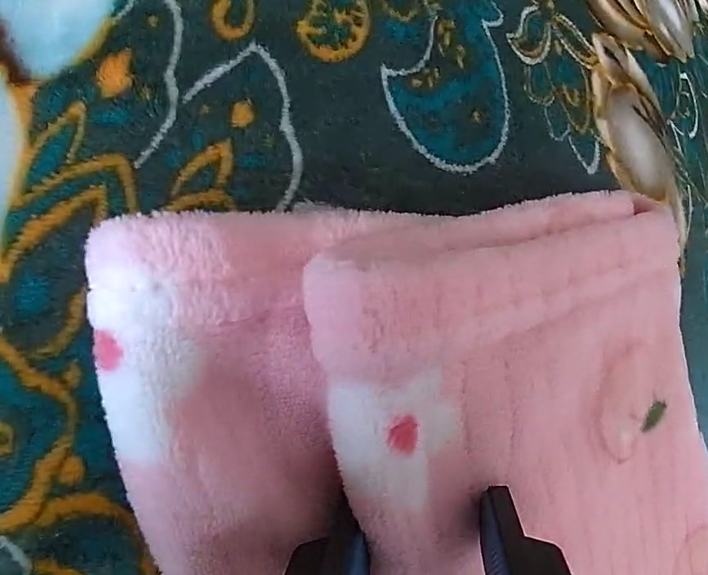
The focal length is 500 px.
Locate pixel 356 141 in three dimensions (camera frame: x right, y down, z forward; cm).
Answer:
(0.0, -3.9, 13.1)

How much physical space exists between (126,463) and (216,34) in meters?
0.100

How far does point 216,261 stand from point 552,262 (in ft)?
0.280

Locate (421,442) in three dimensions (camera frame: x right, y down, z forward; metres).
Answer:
(0.014, 0.033, 0.105)

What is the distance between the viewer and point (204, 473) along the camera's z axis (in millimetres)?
92

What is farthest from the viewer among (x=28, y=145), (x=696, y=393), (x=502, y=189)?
(x=696, y=393)

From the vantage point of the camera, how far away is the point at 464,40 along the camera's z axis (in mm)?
158

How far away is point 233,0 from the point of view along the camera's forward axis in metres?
0.114

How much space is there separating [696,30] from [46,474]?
0.454m

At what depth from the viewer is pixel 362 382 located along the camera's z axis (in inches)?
3.96

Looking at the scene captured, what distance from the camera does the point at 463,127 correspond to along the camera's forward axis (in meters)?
0.153

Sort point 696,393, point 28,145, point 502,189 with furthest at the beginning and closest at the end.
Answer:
point 696,393, point 502,189, point 28,145

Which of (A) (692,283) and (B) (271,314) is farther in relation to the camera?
(A) (692,283)

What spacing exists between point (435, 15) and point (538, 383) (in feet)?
0.406

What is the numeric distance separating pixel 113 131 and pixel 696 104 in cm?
33.9

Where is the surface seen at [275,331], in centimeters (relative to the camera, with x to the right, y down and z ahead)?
(-1.6, 0.9, 10.1)

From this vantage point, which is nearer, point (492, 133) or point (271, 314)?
point (271, 314)

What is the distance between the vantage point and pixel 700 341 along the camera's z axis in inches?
9.17

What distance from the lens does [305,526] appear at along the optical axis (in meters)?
0.100

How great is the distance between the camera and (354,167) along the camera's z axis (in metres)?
0.130

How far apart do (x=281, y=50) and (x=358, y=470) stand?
10.5 centimetres

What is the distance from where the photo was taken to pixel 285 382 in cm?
10.2
